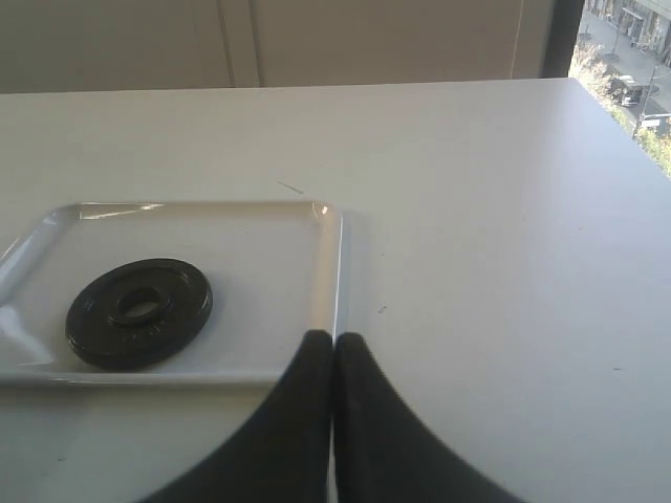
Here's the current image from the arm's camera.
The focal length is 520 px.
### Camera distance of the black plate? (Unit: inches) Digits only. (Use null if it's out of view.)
14.4

